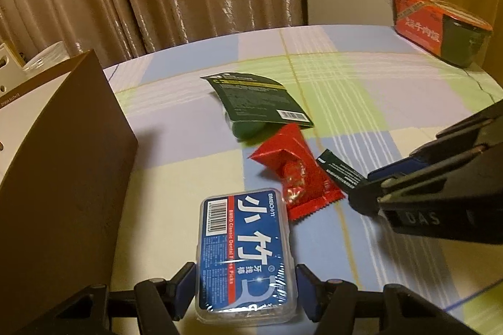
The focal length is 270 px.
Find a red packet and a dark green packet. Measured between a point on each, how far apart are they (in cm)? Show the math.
Red packet: pixel (309, 189), depth ≈ 18.8 cm
Dark green packet: pixel (255, 101), depth ≈ 23.8 cm
Difference across the image ≈ 9.2 cm
Depth difference = 23.8 - 18.8 = 5.0 cm
Straight-line distance = √(difference across the image² + depth difference²) = √(9.2² + 5.0²) = 10.5 cm
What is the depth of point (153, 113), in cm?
29.5
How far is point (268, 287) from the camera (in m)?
0.133
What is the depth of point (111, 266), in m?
0.191
